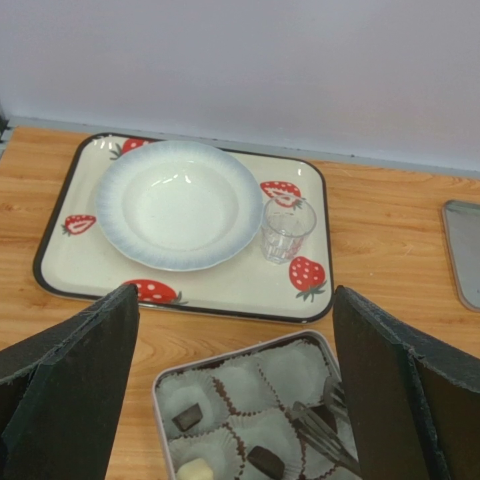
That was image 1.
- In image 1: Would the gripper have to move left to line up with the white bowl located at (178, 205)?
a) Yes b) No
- a)
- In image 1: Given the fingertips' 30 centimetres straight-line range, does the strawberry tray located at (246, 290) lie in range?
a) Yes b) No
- b)
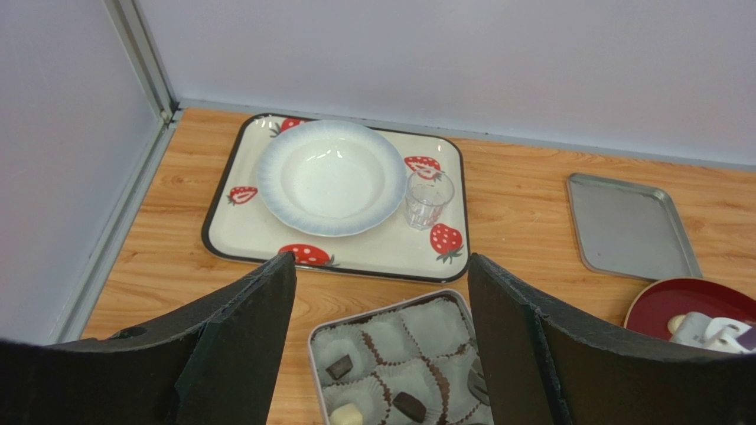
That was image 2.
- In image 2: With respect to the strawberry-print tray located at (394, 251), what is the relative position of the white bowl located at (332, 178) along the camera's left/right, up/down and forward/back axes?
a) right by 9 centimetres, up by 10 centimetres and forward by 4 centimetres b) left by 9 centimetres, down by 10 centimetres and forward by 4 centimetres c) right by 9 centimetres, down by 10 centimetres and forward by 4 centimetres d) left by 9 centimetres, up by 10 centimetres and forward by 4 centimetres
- d)
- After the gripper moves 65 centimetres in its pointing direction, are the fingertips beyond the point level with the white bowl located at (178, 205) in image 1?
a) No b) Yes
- b)
